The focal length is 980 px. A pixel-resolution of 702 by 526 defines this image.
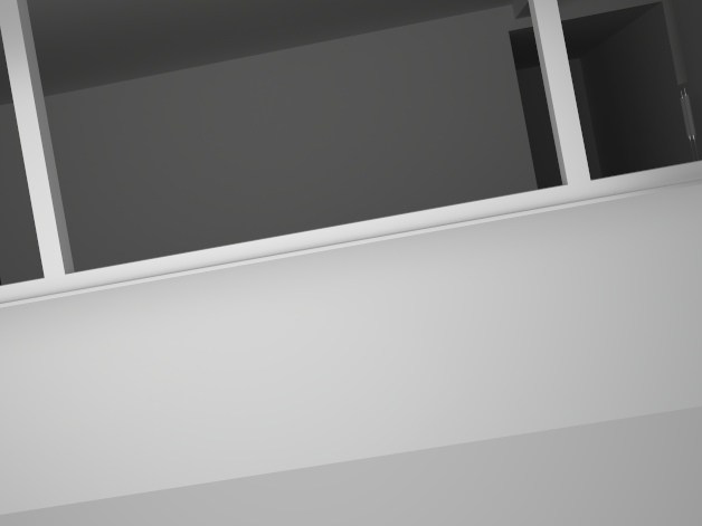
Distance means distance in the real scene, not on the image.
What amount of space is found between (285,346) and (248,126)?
558 cm

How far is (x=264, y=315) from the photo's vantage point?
155 inches

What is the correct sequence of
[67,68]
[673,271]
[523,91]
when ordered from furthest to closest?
[523,91], [67,68], [673,271]

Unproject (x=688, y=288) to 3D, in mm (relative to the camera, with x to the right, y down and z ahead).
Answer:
(1284, 94, 3857)

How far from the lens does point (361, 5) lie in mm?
7693

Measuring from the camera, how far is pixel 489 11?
9063mm

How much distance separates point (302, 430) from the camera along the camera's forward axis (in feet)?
13.0

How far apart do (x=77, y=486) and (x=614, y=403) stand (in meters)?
2.15

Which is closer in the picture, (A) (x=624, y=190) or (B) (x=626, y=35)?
(A) (x=624, y=190)

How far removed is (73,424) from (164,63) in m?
5.31

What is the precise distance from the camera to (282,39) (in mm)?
8606

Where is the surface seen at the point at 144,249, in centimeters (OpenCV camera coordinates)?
(-198, -13, 937)

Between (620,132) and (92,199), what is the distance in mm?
6108

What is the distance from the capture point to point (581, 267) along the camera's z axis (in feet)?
12.7

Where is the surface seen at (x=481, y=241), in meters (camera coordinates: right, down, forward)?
(0.51, -0.08, 3.88)

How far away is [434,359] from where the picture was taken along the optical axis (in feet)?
12.9

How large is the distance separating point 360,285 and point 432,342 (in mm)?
356

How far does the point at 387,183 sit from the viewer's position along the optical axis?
922cm

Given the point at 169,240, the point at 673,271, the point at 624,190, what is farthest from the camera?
the point at 169,240

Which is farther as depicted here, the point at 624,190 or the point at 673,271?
the point at 673,271

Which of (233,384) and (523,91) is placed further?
(523,91)

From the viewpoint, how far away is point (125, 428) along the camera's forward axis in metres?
4.00

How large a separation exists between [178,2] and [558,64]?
11.8 ft
